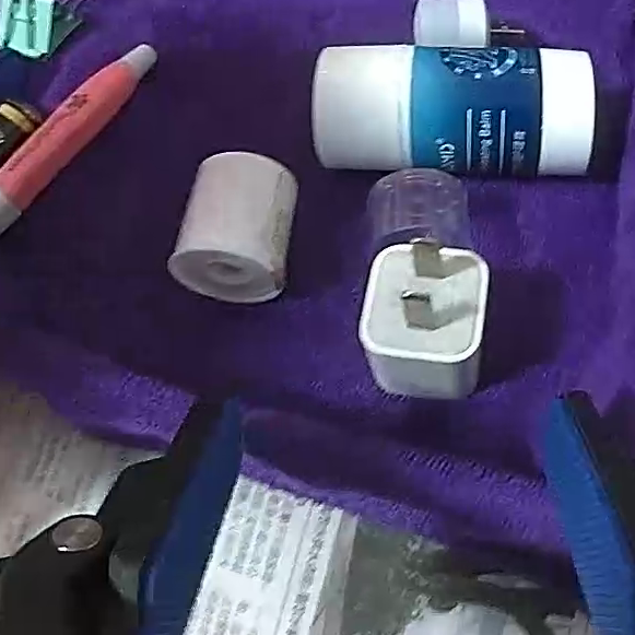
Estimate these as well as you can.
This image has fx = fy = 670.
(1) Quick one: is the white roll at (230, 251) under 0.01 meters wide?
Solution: No.
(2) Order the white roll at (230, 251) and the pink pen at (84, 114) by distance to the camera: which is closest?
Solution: The white roll is nearer.
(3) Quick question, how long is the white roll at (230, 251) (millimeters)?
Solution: 40 millimeters or so.
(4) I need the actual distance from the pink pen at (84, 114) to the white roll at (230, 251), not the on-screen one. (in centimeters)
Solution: 9.6 centimeters
